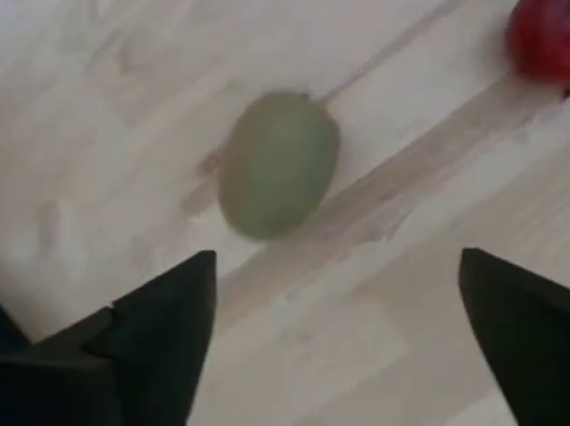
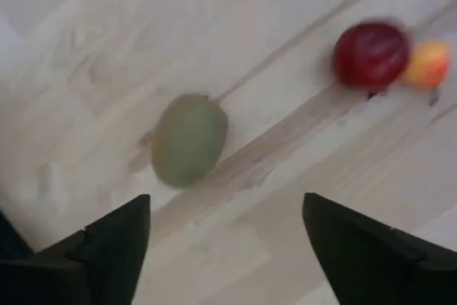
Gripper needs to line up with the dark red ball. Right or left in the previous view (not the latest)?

Right.

